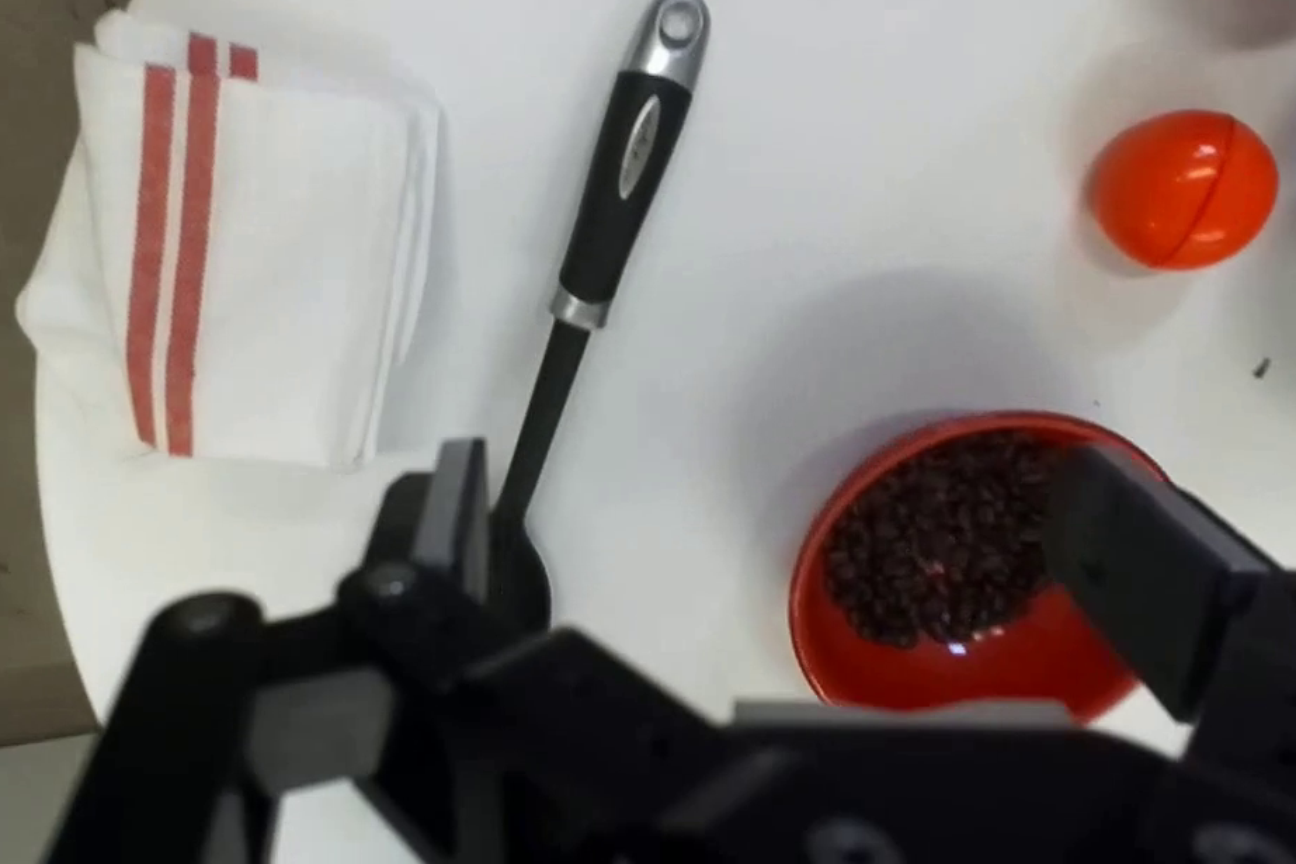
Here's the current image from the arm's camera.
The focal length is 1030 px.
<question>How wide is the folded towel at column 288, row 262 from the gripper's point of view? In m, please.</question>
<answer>Roughly 0.149 m.</answer>
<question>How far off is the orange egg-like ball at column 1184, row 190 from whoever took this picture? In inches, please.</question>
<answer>Roughly 14.3 in.</answer>
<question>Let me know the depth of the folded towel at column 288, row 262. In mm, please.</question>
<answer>Roughly 366 mm.</answer>
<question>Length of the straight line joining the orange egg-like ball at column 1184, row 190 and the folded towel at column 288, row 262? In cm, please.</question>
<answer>Roughly 31.8 cm.</answer>
